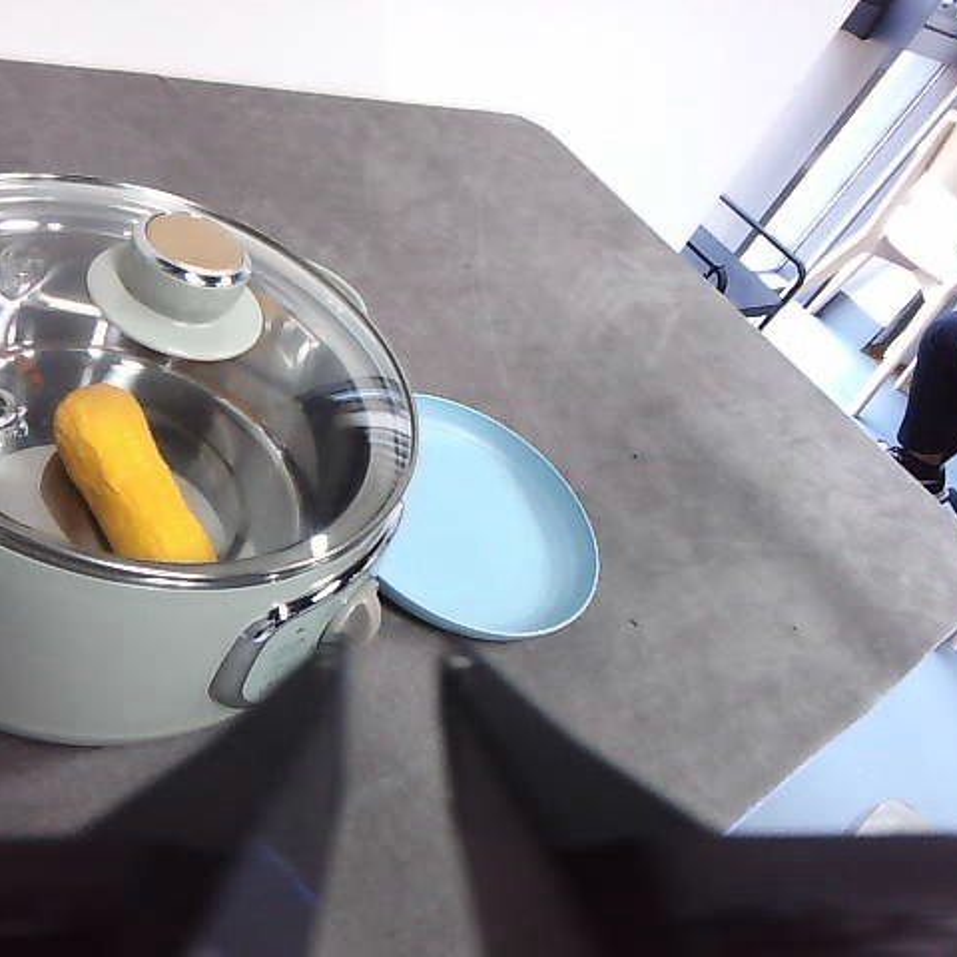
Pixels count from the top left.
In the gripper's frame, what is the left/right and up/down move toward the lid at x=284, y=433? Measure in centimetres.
Left by 5.8 cm / down by 7.4 cm
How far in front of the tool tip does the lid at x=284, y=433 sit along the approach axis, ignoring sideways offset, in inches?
13.6 in
